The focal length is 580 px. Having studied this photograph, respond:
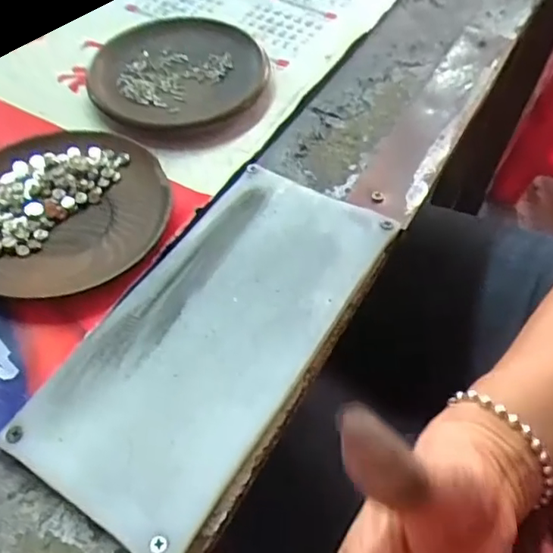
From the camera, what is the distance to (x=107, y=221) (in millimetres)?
321

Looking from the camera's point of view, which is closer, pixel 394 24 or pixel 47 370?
pixel 47 370

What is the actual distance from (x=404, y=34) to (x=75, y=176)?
0.26m

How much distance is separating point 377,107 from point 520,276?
15.7 centimetres

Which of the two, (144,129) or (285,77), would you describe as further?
(285,77)

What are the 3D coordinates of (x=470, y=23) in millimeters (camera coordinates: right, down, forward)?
(144, -189, 436)

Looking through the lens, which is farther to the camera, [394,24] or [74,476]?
[394,24]

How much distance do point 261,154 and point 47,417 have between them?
19.5 centimetres

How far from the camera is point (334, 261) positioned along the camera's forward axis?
30.3 cm

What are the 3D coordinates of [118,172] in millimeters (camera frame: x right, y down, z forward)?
(-91, -60, 338)

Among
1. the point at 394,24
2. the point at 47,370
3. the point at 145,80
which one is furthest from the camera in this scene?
the point at 394,24

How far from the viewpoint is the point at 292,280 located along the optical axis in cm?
29.5

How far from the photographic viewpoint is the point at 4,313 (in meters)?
0.29

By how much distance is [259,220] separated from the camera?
0.32 m

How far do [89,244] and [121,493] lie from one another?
0.454ft

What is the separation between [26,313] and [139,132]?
0.435 ft

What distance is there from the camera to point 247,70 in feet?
1.28

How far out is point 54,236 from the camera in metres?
0.32

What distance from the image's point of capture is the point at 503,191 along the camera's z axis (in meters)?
1.21

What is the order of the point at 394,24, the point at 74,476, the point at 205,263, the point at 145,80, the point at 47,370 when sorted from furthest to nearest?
the point at 394,24 > the point at 145,80 > the point at 205,263 > the point at 47,370 > the point at 74,476

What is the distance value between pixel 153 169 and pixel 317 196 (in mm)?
96

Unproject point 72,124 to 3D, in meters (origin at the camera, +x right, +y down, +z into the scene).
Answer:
(-0.131, -0.097, 0.375)

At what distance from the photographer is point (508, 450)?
0.26 meters
